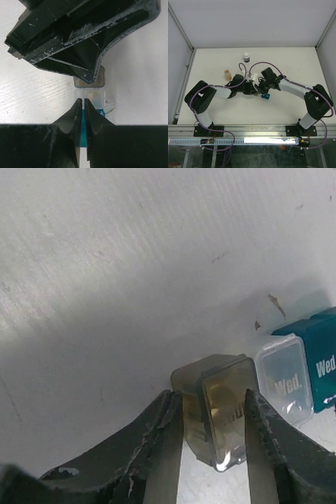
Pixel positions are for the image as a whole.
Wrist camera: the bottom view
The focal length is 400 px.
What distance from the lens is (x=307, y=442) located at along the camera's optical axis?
89mm

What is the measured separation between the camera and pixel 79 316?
13.7 cm

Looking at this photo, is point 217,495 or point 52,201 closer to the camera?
point 52,201

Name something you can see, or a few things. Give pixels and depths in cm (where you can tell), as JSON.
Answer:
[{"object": "grey-brown cup", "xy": [217, 397], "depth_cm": 13.9}, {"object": "clear lid", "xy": [286, 377]}]

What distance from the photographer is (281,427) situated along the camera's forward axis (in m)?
0.10

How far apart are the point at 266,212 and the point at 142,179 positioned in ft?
0.21

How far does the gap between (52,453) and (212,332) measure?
7.7 centimetres

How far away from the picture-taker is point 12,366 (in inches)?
4.99

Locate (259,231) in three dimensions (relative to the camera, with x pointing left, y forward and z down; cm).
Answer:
(-4.2, 17.9, -4.7)

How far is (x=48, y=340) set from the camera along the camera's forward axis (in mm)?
132

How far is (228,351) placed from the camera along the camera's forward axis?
17.2cm

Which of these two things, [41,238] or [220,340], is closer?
[41,238]

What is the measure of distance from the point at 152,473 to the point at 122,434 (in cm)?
2.2

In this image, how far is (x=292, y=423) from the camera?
0.16 m

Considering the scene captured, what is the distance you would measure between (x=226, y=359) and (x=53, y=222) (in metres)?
0.08

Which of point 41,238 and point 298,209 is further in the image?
point 298,209

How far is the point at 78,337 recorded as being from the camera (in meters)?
0.14

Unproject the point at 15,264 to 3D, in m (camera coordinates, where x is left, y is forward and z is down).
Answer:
(0.046, 0.126, -0.021)
